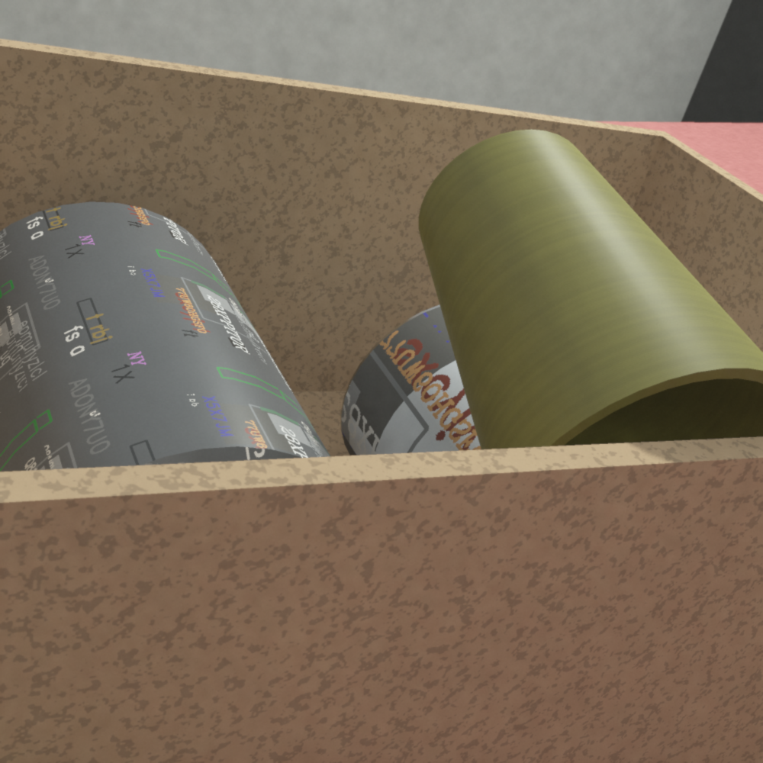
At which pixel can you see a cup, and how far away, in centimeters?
[576,308], 21.5 centimeters

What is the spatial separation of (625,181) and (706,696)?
0.221 meters

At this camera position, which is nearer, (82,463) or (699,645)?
(82,463)

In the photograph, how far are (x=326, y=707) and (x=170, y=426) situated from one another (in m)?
0.065

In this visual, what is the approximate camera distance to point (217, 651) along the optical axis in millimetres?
170

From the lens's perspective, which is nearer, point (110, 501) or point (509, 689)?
point (110, 501)

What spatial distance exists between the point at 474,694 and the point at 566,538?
4.1cm

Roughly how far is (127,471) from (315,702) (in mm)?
65

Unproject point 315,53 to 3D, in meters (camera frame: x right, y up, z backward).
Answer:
(-0.177, 0.881, -2.818)

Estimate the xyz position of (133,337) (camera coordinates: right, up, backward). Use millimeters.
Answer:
(-57, 10, -241)

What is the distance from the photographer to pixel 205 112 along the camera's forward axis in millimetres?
324

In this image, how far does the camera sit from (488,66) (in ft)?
9.578

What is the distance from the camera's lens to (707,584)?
221mm

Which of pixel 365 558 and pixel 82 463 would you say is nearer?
pixel 365 558

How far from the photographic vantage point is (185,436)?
214 mm

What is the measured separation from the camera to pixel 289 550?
16.3 centimetres

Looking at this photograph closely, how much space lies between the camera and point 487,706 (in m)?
0.213

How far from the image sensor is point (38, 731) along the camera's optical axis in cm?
16.3
